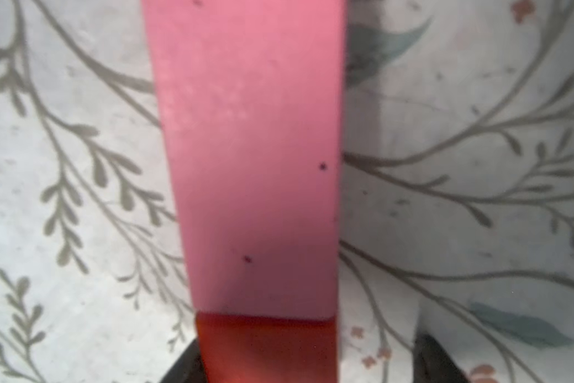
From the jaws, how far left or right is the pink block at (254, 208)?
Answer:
Left: 0.011 m.
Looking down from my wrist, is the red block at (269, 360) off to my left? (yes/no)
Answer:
Yes.
